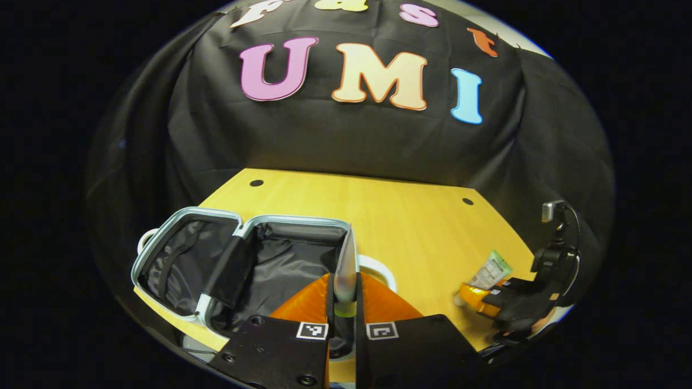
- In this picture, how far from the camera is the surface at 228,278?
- ~202 millimeters
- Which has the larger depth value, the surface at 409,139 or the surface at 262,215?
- the surface at 409,139
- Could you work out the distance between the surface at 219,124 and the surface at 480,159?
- ~1164 millimeters
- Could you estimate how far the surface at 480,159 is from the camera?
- ~665 millimeters
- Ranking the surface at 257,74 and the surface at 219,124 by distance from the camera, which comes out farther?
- the surface at 219,124
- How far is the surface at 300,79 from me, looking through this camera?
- ~470 millimeters
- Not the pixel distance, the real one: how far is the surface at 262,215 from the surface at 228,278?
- ~170 millimeters
